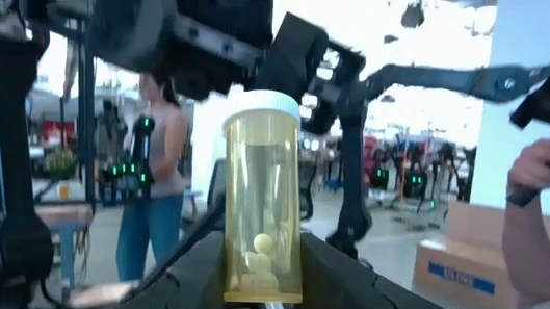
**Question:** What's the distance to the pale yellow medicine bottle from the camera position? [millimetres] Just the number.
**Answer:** 105

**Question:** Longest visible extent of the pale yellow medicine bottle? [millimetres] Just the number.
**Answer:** 64

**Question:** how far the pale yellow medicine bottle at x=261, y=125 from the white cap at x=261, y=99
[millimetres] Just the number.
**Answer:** 8

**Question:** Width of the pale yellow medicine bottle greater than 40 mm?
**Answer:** No

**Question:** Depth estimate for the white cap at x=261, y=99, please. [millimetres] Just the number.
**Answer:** 105

